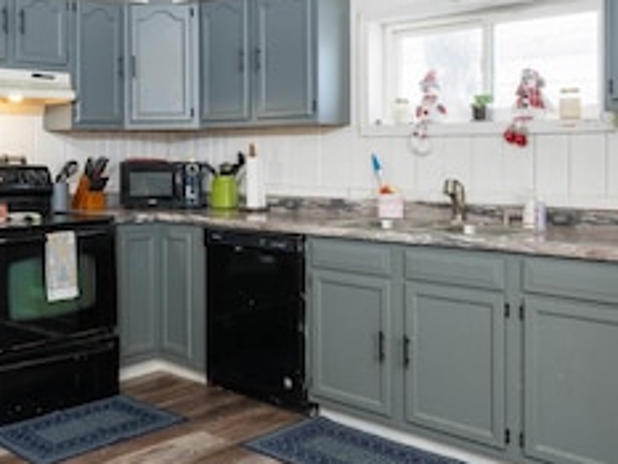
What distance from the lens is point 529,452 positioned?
3.05 metres

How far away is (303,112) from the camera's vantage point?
12.8 feet

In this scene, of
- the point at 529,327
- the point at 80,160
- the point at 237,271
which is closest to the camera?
the point at 529,327

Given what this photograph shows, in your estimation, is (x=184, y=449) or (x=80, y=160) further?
(x=80, y=160)

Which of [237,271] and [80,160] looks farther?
[80,160]

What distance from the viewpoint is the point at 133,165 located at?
14.3 ft

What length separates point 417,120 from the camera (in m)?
3.91

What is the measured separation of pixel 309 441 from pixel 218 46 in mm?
2150

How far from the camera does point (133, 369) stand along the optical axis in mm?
4161

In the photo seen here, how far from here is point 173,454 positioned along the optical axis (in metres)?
3.13

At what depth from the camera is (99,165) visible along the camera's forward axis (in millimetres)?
4184

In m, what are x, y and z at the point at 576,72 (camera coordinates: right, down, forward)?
(1.12, -0.71, 3.57)

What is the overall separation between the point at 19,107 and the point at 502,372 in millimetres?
2790

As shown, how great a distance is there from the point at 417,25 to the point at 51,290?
7.42 ft

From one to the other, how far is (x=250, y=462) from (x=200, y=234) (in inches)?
49.1

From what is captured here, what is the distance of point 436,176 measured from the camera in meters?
3.87

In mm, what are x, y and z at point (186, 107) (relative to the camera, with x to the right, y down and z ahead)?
(-717, -723, 4301)

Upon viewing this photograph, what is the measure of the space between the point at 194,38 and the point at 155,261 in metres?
1.31

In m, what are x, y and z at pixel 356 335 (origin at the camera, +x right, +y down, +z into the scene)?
(0.17, 0.43, 3.42)

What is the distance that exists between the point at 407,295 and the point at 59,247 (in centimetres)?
156

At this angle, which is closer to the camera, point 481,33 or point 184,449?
point 184,449

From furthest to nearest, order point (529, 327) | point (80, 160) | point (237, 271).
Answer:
1. point (80, 160)
2. point (237, 271)
3. point (529, 327)

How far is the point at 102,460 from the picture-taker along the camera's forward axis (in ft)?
9.94
